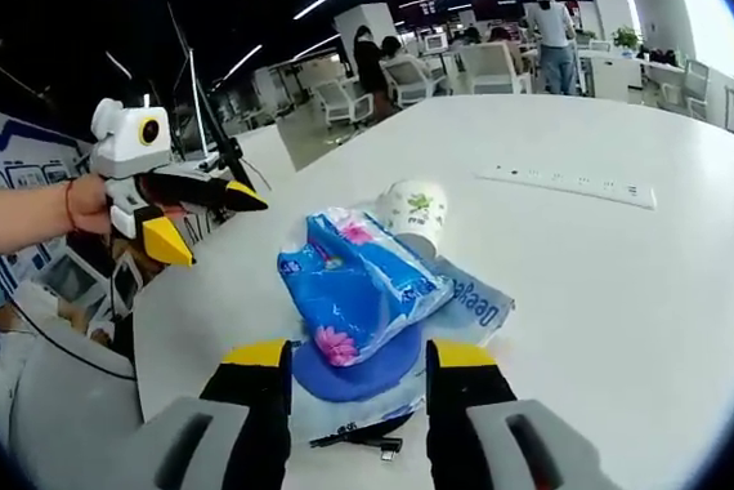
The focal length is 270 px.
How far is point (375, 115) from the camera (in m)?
3.053
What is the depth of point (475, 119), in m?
0.613
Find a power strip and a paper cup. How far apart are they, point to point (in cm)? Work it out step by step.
Power strip: pixel (583, 188), depth ≈ 26.6 cm
Paper cup: pixel (411, 209), depth ≈ 26.7 cm
Difference across the image ≈ 25.6 cm
Depth difference = 26.7 - 26.6 = 0.1 cm
Distance = √(difference across the image² + depth difference²) = √(25.6² + 0.1²) = 25.6 cm
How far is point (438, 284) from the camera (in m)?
0.191
